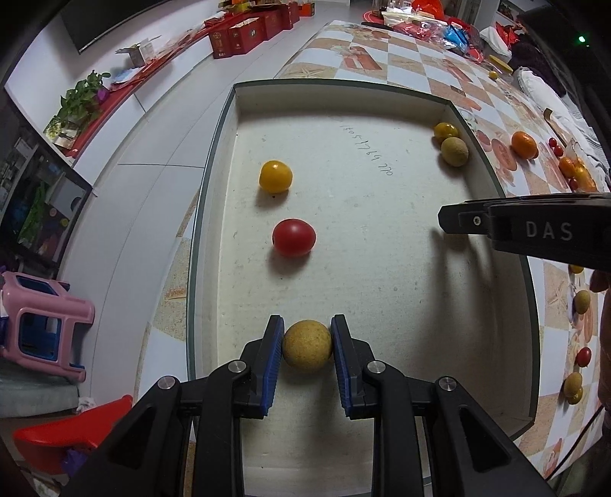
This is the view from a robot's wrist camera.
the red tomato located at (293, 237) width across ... 0.024 m
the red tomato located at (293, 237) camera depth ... 0.125 m
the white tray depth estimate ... 0.133 m
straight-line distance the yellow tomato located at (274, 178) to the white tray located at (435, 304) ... 0.129 m
